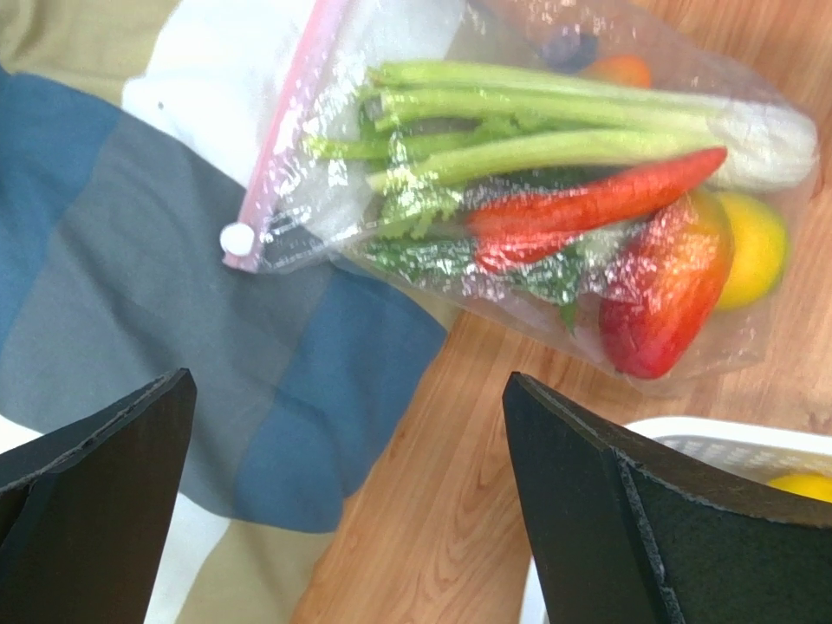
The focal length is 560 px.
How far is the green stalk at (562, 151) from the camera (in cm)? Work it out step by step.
Physical span ≈ 18.0 cm
Edge pixels: (374, 173), (700, 136)
Apparent span = √((700 − 374)² + (173 − 136)²) = 328 px
Depth = focal length × physical span ÷ apparent span = 560 × 18.0 ÷ 328 = 30.7 cm
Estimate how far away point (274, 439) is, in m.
0.318
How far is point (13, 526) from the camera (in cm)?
7.0
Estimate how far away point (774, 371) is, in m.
0.361
